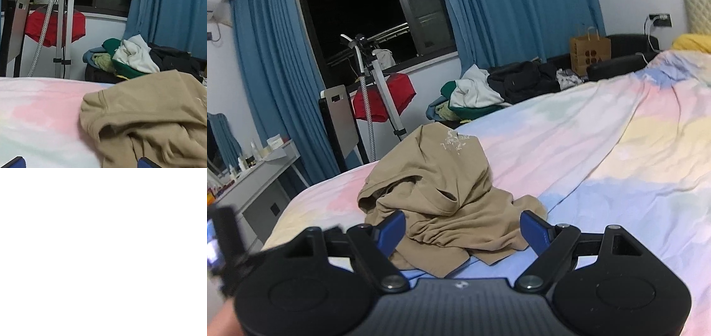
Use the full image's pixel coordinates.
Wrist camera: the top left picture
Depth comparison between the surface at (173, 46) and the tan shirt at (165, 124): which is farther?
Looks like the surface at (173, 46).

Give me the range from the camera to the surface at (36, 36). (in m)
It's 1.151 m away.

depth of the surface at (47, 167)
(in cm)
Close to 22.9 cm.

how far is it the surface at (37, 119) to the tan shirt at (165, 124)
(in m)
Looks like 0.217 m.

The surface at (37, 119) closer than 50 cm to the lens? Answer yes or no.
Yes.

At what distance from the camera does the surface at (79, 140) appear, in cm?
Its depth is about 29.8 cm.

